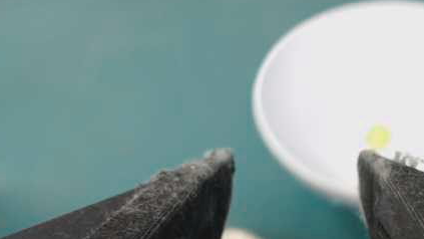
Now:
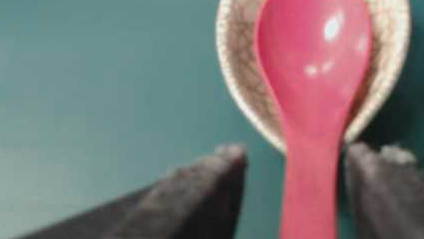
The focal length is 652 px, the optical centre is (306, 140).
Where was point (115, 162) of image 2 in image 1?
out of view
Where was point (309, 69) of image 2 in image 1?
out of view
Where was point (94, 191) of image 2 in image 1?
out of view
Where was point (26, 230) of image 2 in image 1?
out of view
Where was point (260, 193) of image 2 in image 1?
out of view
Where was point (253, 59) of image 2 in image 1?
out of view
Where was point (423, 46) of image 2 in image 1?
out of view
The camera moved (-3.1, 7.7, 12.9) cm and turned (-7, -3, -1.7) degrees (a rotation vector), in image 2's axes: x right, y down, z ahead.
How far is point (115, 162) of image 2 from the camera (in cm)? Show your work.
In image 1: out of view, so can't triangulate
Depth by eye ~ 21.7 cm
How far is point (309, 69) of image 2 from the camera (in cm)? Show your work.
In image 1: out of view, so can't triangulate
Depth by eye ~ 20.4 cm
